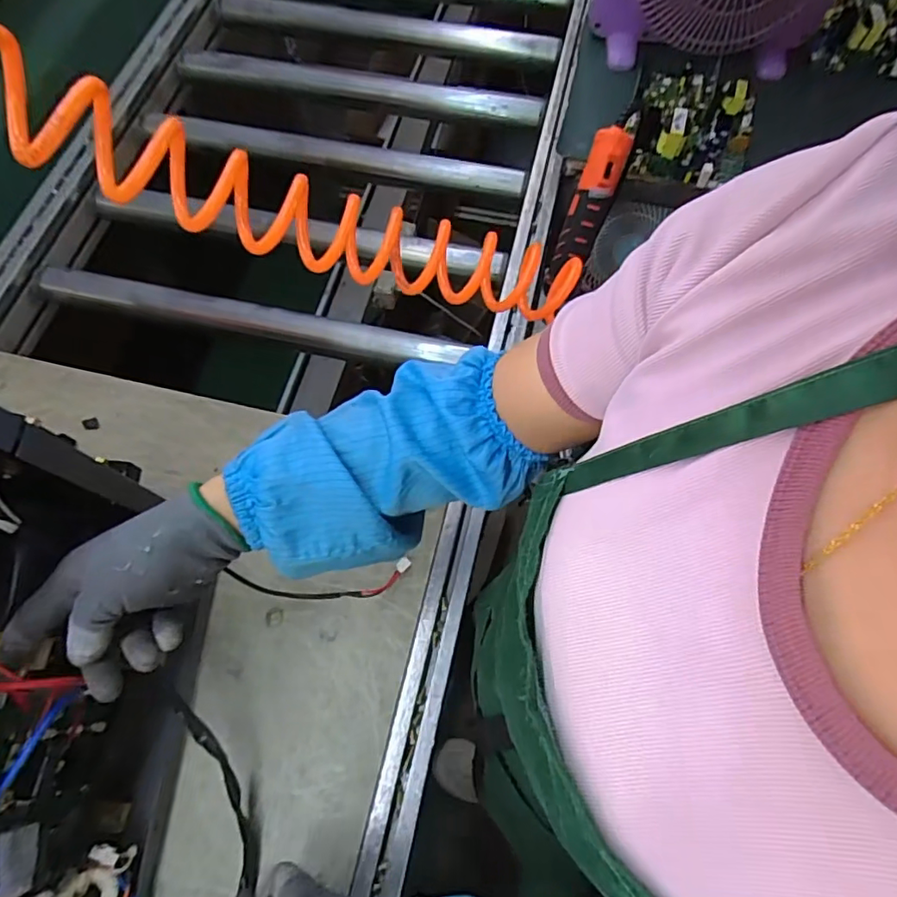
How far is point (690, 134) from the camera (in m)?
0.69
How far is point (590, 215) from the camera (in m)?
0.63
